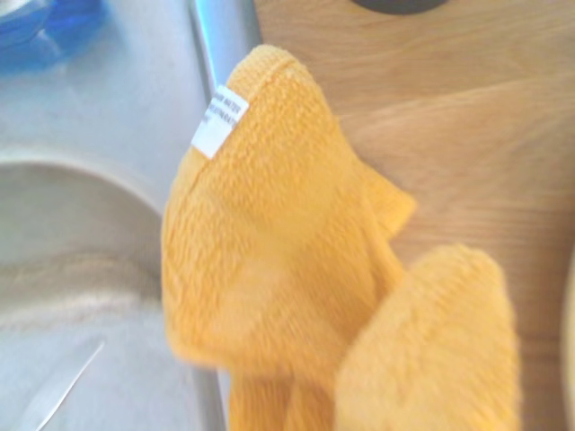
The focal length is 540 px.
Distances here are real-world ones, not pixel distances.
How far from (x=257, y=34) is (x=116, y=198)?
95 millimetres

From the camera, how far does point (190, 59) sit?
238 mm

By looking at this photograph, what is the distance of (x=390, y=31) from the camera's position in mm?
243

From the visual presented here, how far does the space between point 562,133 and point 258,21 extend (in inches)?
5.60

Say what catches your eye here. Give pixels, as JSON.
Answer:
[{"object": "cloth", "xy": [296, 279]}]

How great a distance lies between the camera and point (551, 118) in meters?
0.24

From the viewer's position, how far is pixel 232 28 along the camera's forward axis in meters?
0.24

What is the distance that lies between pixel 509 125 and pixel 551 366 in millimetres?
101

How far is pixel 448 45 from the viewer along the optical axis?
0.24 metres

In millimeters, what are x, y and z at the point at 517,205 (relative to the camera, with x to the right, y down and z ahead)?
(93, -6, 227)

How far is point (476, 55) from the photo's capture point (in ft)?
0.79

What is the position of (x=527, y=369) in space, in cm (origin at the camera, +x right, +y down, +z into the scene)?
(9.1, 5.9, 21.2)

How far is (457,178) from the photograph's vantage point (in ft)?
0.75

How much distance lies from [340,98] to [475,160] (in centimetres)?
6.4

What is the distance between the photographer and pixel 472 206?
227mm
